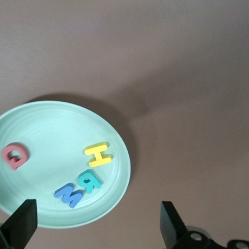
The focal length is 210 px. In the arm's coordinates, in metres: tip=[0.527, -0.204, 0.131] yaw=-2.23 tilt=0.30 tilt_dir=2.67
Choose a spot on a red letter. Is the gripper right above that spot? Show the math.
Red letter: pixel (14, 155)
Going straight down, the gripper lands at: (99, 142)
Error right in the picture ≈ -0.116 m
Error up in the picture ≈ -0.015 m
Picture right, in the arm's axes = (cos(yaw), sin(yaw)) = (cos(-2.23), sin(-2.23)) = (-0.612, -0.790)
Picture up, in the arm's axes = (-sin(yaw), cos(yaw)) = (0.790, -0.612)
Move = error right × picture right + error up × picture up = -0.116 × (-0.612, -0.790) + (-0.015) × (0.790, -0.612) = (0.059, 0.101) m
New position = tip + move = (0.527, -0.204) + (0.059, 0.101) = (0.586, -0.103) m
Distance to move = √(0.059² + 0.101²) = 0.117 m
Lined up (within 0.02 m)? 0.117 ≥ 0.02, so no
